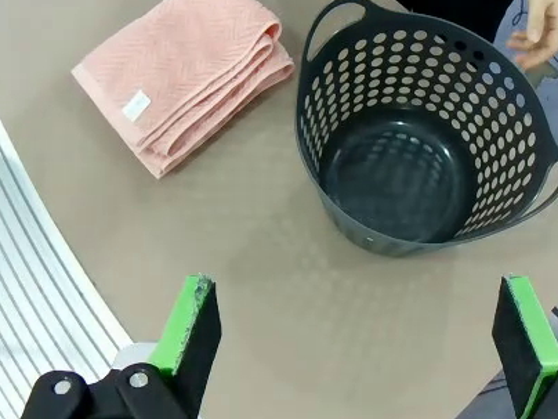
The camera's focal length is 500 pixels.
For moving the basket at pixel 430,152 to the towel at pixel 188,64, state the direction in the image: up or down.
[a] down
[b] up
[b] up
Does the towel at pixel 188,64 have to move left or right to be centred horizontally in the picture?
[a] right
[b] left
[a] right
Toward which side of the frame must the basket at pixel 430,152 be moved to get to the small white tag at pixel 138,104? Select left or right.
[a] right
[b] left
[b] left
Is the towel at pixel 188,64 narrow enough to be grasped by fingers that can open only to 370 millimeters?
[a] Yes
[b] No
[a] Yes
